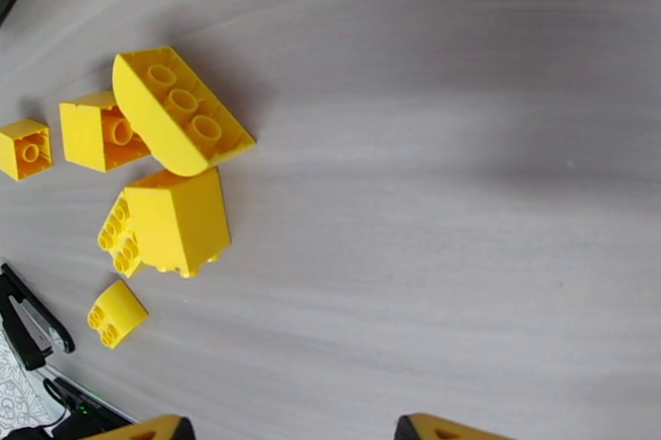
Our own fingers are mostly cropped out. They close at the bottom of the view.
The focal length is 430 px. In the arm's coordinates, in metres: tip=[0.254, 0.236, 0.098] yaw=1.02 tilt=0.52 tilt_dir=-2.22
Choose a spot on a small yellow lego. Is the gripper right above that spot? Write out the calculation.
Small yellow lego: at (22, 140)
Where the gripper would land: (419, 272)
Offset right in the image ~ -0.258 m
Offset up in the image ~ 0.040 m
Image right, in the arm's axes = (cos(yaw), sin(yaw)) = (cos(1.02), sin(1.02)) = (0.523, 0.852)
Image up, in the arm's axes = (-sin(yaw), cos(yaw)) = (-0.852, 0.523)
Move = offset right * image right + offset up * image up = -0.258 * (0.523, 0.852) + 0.040 * (-0.852, 0.523) = (-0.169, -0.199) m
New position = tip + move = (0.254, 0.236) + (-0.169, -0.199) = (0.085, 0.037) m
Length of the move = sqrt((-0.169)**2 + (-0.199)**2) = 0.261 m
Lined up (within 0.02 m)? 0.261 >= 0.02, so no
